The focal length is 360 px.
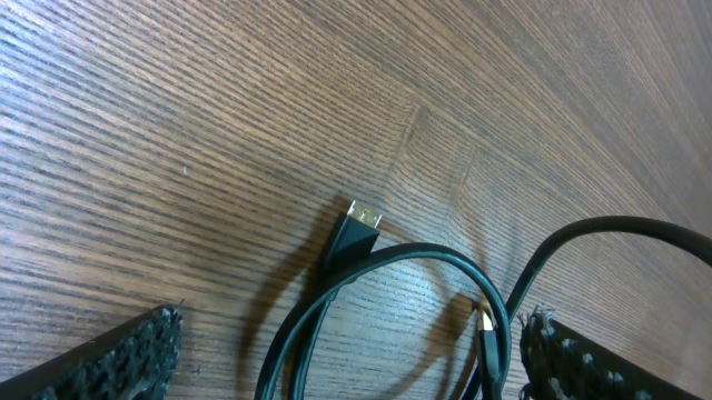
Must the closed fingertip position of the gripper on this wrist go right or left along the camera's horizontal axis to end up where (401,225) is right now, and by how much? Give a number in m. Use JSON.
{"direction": "right", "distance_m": 0.018}

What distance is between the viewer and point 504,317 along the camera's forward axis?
165mm

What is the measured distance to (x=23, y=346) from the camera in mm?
87

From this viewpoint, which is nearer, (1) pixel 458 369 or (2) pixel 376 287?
(2) pixel 376 287

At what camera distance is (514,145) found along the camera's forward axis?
0.578ft

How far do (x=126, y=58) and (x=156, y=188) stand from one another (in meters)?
0.034

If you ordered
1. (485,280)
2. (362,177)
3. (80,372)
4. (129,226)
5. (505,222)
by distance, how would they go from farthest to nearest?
1. (505,222)
2. (485,280)
3. (362,177)
4. (129,226)
5. (80,372)

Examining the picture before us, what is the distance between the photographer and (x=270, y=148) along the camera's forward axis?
11.4cm

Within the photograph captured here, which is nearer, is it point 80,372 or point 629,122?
point 80,372

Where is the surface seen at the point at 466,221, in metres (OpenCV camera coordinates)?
(0.049, 0.009, 0.164)

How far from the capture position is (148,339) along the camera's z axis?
0.082 m

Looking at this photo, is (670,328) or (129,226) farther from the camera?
(670,328)

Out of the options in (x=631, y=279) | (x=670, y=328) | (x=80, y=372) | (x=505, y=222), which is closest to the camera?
(x=80, y=372)

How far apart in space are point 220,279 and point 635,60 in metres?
0.280

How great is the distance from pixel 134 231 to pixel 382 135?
86 millimetres

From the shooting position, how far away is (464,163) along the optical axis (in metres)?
0.159

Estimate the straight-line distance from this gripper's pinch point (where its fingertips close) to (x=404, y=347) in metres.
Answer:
0.066

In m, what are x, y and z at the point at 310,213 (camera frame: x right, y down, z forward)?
(-0.016, 0.004, 0.123)

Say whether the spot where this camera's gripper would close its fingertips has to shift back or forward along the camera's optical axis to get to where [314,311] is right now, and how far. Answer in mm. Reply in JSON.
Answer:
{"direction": "forward", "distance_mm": 27}

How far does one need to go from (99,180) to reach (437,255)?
114 millimetres

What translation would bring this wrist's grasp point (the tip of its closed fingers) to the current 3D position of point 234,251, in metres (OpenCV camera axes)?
(-0.037, -0.018, 0.016)

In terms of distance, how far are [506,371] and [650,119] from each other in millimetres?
211

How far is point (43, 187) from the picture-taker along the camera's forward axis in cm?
8.6

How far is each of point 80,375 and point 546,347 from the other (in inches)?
3.80

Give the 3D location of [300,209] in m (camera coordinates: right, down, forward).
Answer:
(-0.019, 0.003, 0.121)

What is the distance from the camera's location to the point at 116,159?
0.093m

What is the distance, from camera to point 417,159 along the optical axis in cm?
14.5
